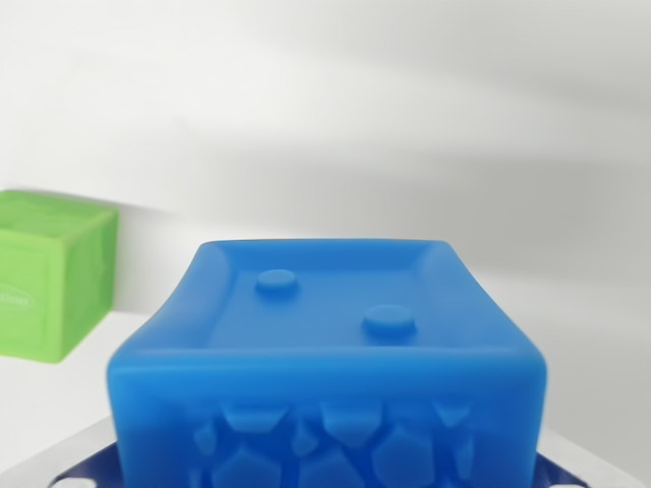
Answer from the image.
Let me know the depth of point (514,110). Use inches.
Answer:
9.1in
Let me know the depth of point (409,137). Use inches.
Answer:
9.3in
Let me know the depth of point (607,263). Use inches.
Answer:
9.9in
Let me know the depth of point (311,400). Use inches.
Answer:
2.7in
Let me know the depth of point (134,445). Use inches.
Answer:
2.8in
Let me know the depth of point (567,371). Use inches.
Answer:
10.6in
